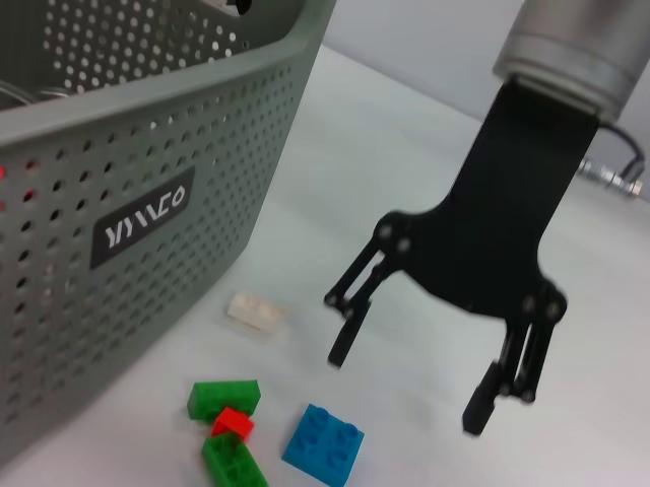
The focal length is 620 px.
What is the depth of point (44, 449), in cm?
25.3
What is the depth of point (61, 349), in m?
0.223
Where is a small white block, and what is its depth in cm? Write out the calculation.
Position in the image: (255, 312)
Endpoints: (251, 328), (264, 299)
Apparent size = √((264 - 251)² + (328 - 299)²) = 32 px
Real size ≈ 1.8 cm
Distance from the camera = focal length × real size / apparent size = 620 × 1.8 / 32 = 34.9 cm
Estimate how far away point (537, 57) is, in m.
0.232
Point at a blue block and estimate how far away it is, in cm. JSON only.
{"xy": [324, 446], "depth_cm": 28.8}
